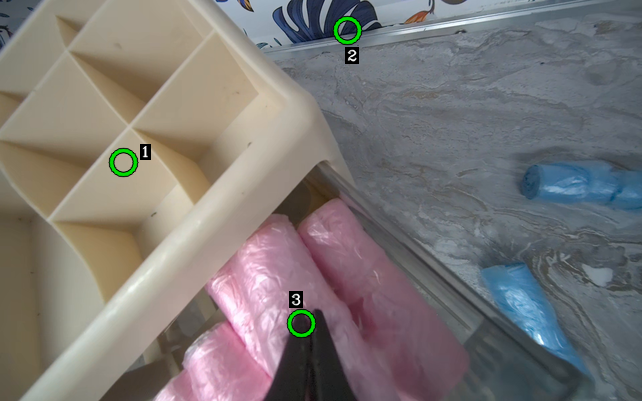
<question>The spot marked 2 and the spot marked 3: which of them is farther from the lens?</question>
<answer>Farther: the spot marked 2</answer>
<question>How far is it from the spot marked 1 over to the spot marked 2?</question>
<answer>That's roughly 19.2 in.</answer>
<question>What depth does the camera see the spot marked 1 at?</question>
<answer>Approximately 4.0 in.</answer>
